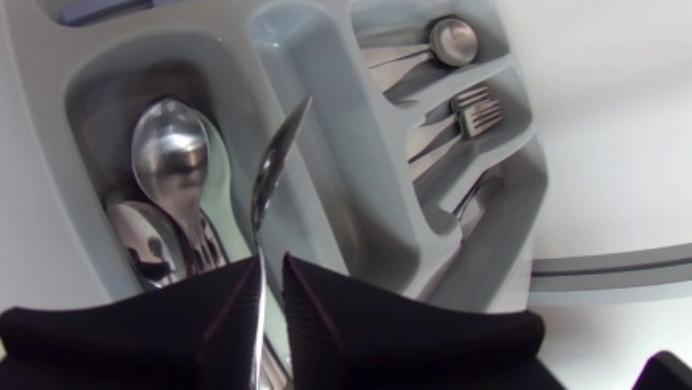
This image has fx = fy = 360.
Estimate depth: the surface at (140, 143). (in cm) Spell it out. ten centimetres
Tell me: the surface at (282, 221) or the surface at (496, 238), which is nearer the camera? the surface at (282, 221)
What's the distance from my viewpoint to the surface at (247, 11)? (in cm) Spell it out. eleven centimetres
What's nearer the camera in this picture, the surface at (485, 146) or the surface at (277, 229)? the surface at (277, 229)
